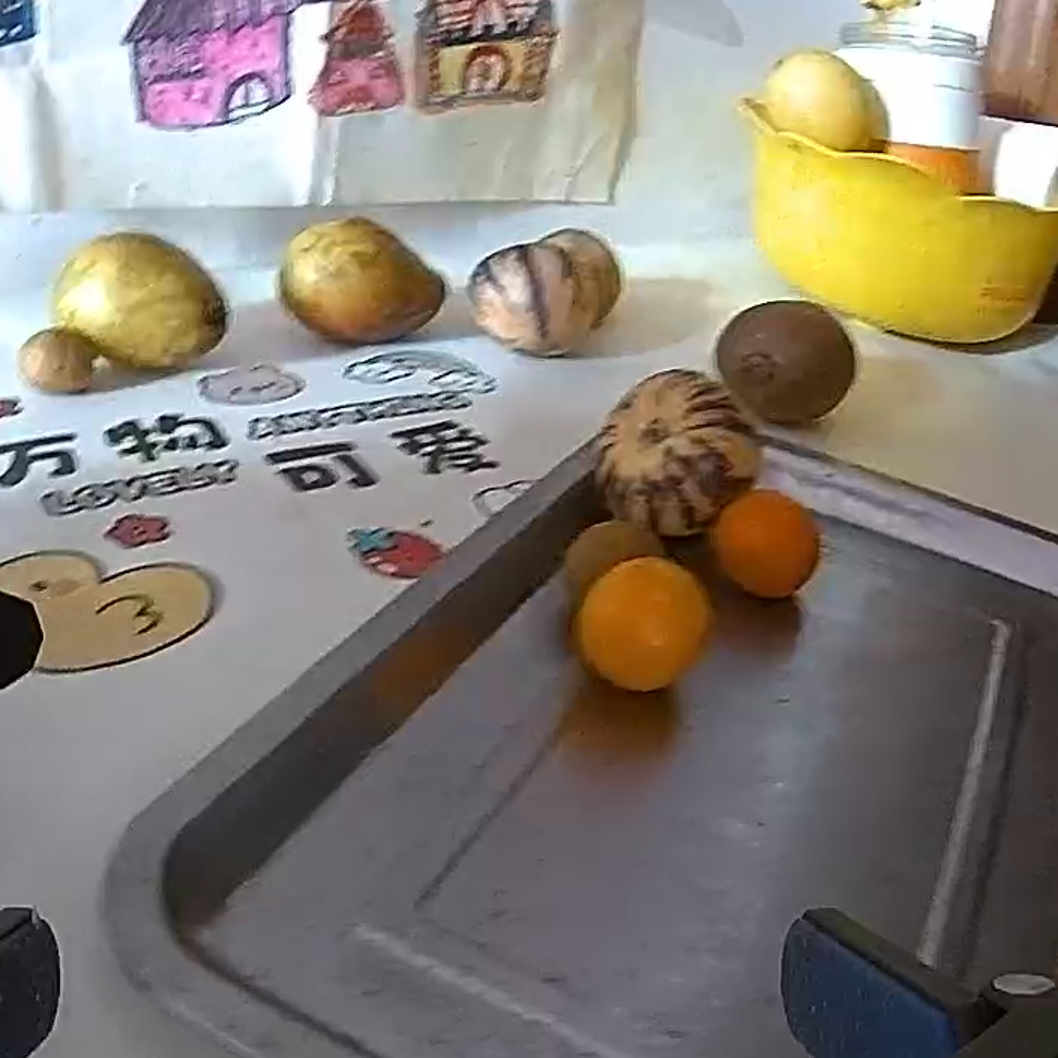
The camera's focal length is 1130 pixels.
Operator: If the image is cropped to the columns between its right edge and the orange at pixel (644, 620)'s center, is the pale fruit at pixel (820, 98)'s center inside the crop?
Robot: yes
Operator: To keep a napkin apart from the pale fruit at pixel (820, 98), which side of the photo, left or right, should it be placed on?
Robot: left
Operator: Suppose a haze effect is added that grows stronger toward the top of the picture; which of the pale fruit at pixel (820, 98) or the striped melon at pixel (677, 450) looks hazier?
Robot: the pale fruit
